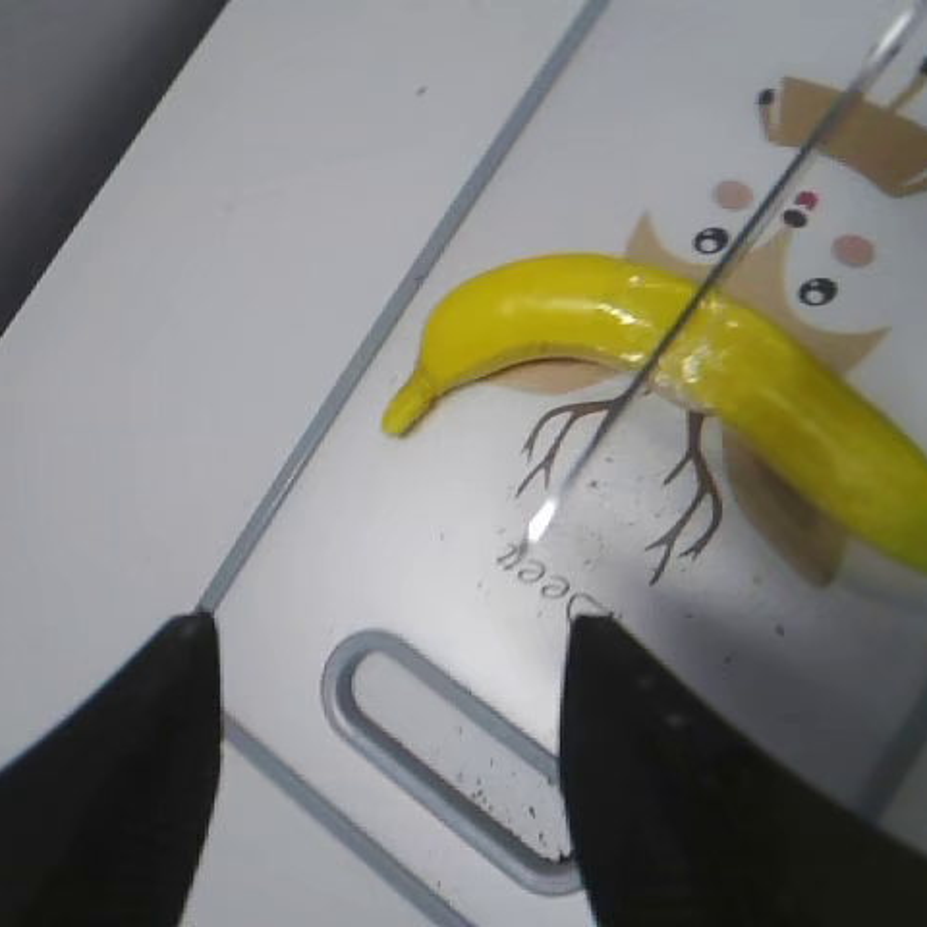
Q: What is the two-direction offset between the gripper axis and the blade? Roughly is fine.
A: 16 cm right / 6 cm up
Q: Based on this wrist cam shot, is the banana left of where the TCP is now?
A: no
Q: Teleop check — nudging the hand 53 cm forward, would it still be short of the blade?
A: no
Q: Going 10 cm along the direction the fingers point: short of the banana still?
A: yes
